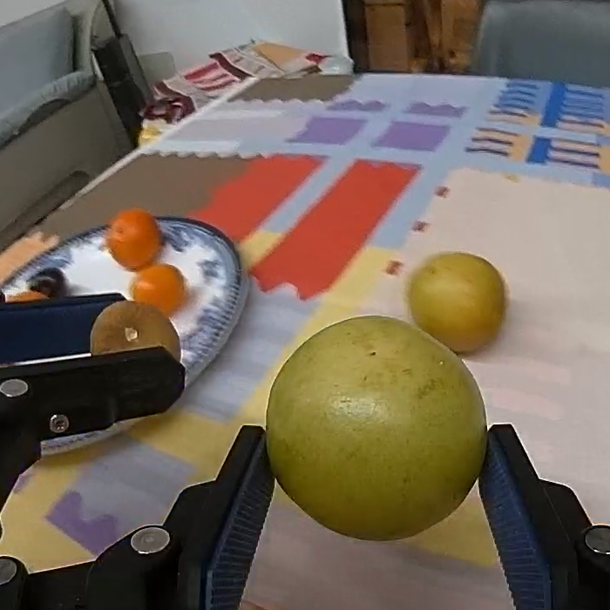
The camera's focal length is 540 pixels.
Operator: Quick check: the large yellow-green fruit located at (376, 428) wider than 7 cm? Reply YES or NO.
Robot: NO
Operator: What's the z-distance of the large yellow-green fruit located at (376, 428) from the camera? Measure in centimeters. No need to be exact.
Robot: 9
